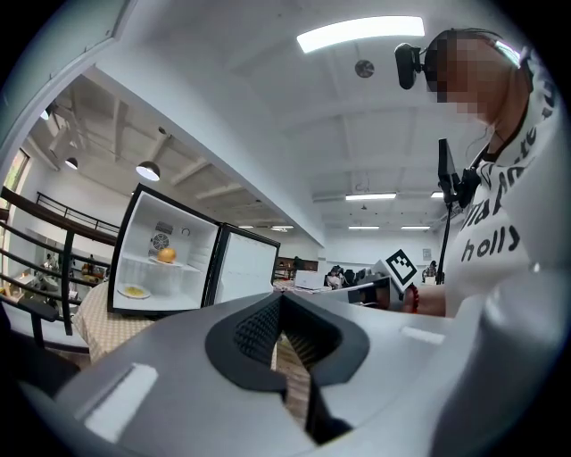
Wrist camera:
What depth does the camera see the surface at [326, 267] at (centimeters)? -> 623.1 cm
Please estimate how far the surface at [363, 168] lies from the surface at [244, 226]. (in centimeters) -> 581.3 cm
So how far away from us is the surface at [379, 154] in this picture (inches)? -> 100.8 in
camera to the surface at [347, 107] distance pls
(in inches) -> 70.9 in
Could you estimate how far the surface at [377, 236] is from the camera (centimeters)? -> 583.7 cm
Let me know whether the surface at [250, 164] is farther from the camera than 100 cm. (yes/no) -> yes
